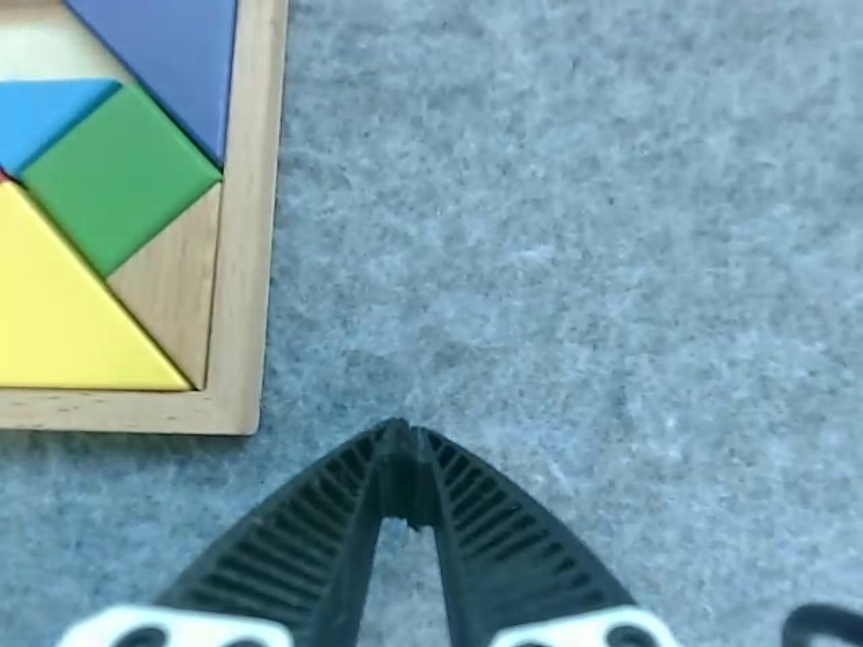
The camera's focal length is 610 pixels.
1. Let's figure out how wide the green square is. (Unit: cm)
3.5 cm
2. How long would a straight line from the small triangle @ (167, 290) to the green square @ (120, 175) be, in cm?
3.0 cm
